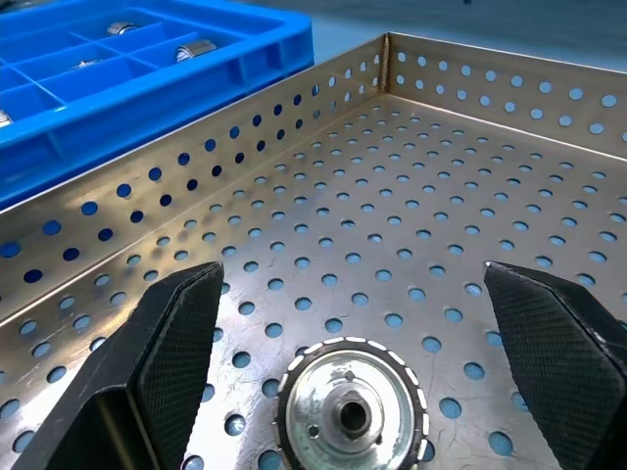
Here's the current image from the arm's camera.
Q: Check whether the surface at 73,322 lies at a greater depth than the metal rollers located at 351,411.
A: yes
Q: Distance from camera to the surface at 40,63 minus distance to the surface at 449,164: what is it (centimetres)? Roughly is fine.
A: around 6 centimeters
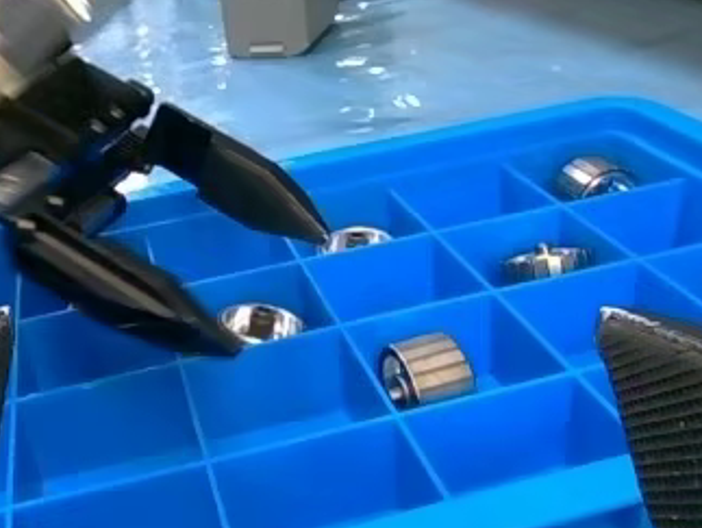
Q: Check whether the surface at 650,44 lies at a greater depth than the delivered roller located at 264,320.
A: yes
